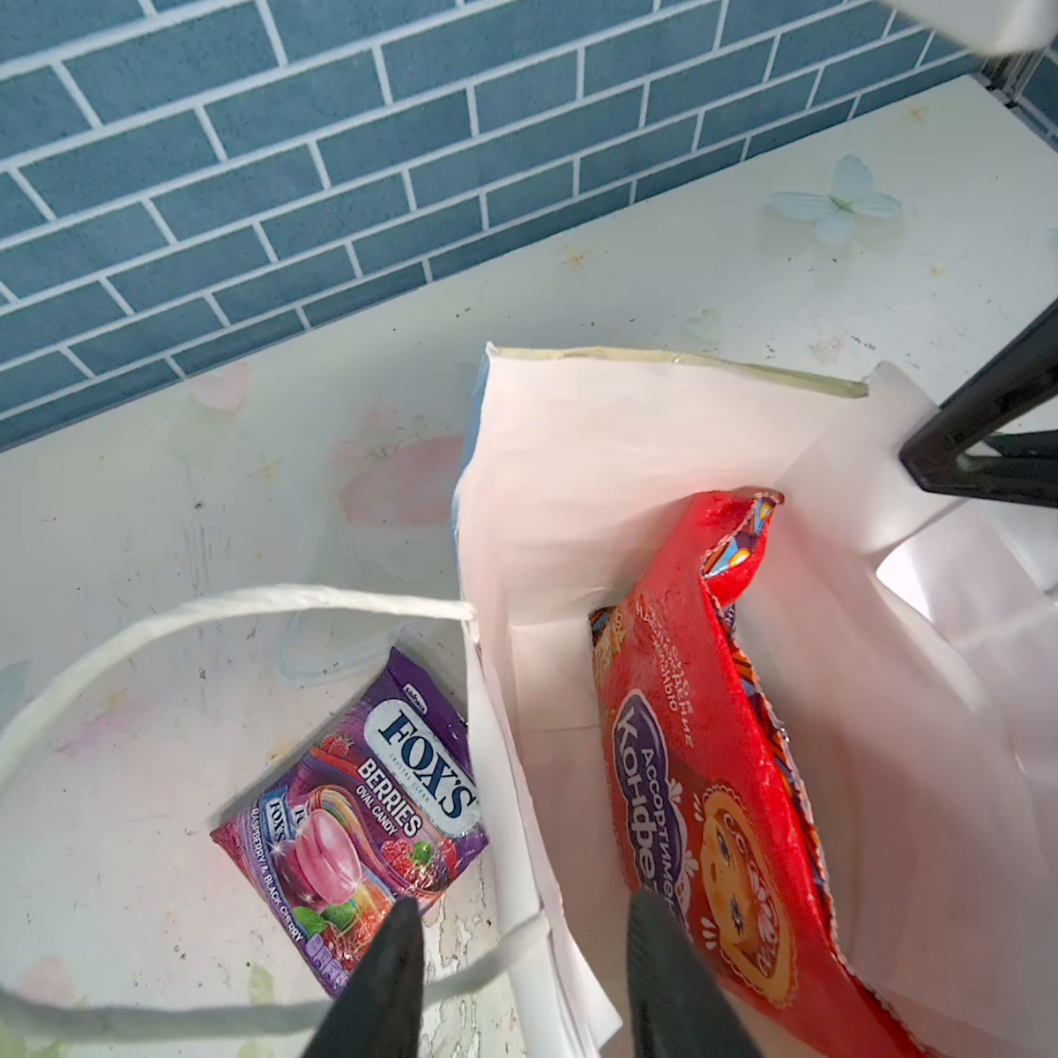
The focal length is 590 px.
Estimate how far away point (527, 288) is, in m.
0.539
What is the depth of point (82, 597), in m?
0.460
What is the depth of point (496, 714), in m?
0.153
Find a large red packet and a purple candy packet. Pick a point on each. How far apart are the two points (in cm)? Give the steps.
Large red packet: at (718, 839), depth ≈ 23.2 cm
Purple candy packet: at (360, 831), depth ≈ 35.9 cm
Gap across the image ≈ 18.3 cm
Depth gap = 35.9 - 23.2 = 12.7 cm
Distance = √(gap across the image² + depth gap²) = √(18.3² + 12.7²) = 22.3 cm
